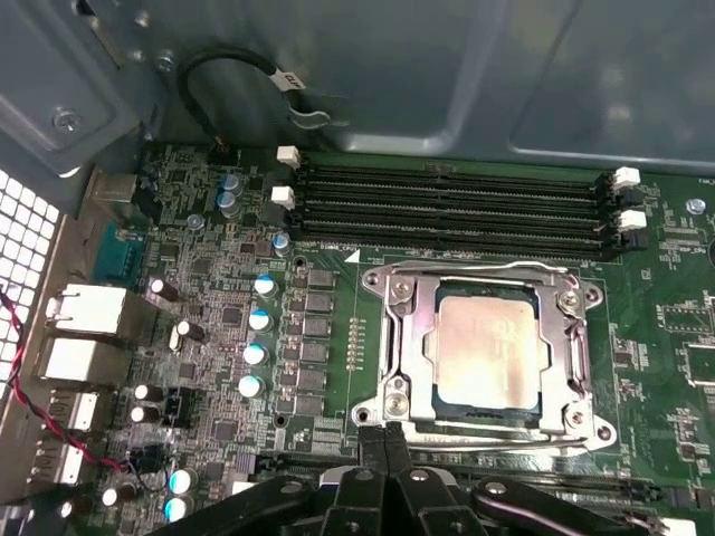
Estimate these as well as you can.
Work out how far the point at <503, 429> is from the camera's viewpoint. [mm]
Approximately 166 mm.

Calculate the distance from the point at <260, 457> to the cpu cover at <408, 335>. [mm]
Around 71 mm.

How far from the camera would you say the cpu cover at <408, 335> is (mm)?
178 mm from the camera.

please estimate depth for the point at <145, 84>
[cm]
It's roughly 16.0 cm from the lens.

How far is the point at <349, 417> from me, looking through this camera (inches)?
The point at <349, 417> sits about 6.8 in away.

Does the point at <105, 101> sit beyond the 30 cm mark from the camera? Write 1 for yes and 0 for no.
0

